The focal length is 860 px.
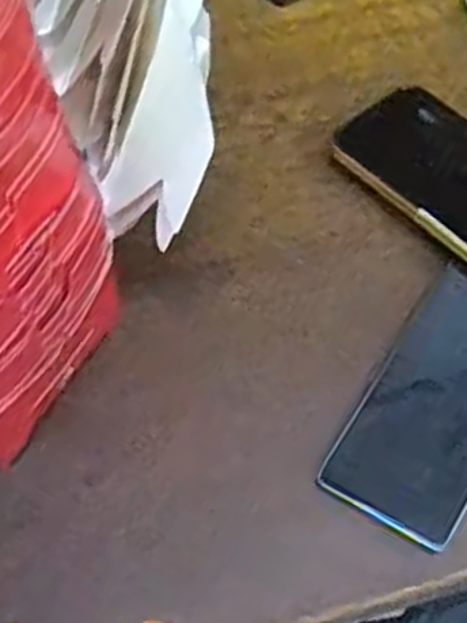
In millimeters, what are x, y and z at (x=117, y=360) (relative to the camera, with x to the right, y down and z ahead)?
(-63, 27, 473)

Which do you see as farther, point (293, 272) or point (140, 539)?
point (293, 272)

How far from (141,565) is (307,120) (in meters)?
0.29

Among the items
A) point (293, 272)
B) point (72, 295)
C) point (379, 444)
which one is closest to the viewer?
point (72, 295)

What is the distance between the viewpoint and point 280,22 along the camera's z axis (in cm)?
58.4

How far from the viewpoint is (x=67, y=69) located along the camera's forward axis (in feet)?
1.15

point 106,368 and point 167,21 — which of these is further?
point 106,368

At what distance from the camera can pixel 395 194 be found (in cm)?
49.6

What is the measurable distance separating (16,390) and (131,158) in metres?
0.12

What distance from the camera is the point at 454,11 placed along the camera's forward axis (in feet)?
1.91

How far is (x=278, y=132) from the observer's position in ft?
1.79

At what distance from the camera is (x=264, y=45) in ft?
1.88

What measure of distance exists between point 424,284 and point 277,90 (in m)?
0.17

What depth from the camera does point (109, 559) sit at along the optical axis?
44.4 cm

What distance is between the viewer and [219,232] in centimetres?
50.2

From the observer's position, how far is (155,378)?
0.47m

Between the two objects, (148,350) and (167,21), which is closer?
(167,21)

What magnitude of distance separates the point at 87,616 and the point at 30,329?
161mm

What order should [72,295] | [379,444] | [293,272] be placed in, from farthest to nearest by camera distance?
[293,272] → [379,444] → [72,295]

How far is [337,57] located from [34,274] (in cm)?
29.7

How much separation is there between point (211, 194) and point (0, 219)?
0.669ft

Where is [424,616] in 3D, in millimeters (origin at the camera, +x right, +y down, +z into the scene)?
(224, 358, 963)

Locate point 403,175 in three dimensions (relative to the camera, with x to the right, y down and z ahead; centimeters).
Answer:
(9.9, -7.8, 50.7)
